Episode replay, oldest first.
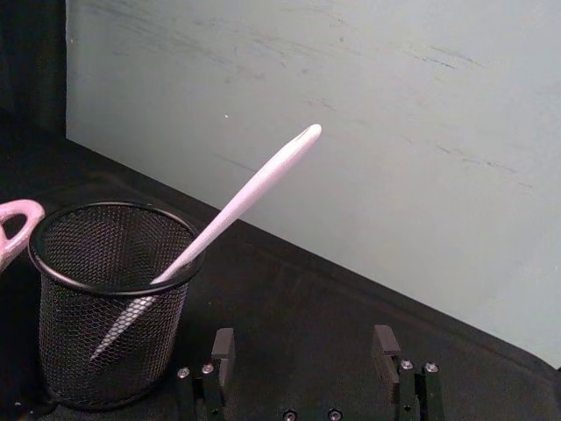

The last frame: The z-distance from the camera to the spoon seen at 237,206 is 18.6 cm.
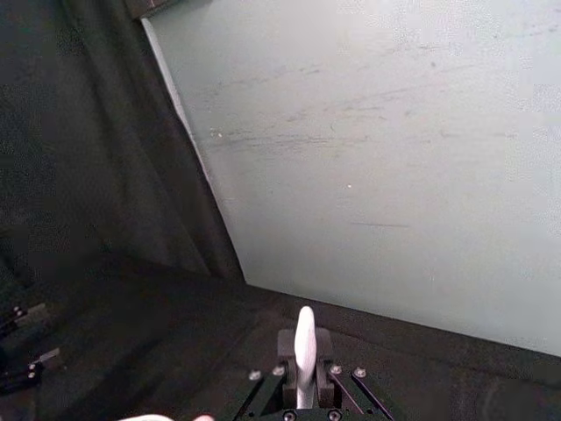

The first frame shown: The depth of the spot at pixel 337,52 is 62.9 cm.
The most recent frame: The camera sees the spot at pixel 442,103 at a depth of 55.9 cm.
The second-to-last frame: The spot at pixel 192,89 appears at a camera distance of 74.1 cm.
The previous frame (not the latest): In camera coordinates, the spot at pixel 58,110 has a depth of 82.5 cm.
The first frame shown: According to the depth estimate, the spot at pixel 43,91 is 79.0 cm from the camera.
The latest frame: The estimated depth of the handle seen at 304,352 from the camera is 14.4 cm.
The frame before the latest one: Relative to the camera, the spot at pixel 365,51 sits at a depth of 61.5 cm.
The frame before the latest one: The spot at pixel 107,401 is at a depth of 21.8 cm.
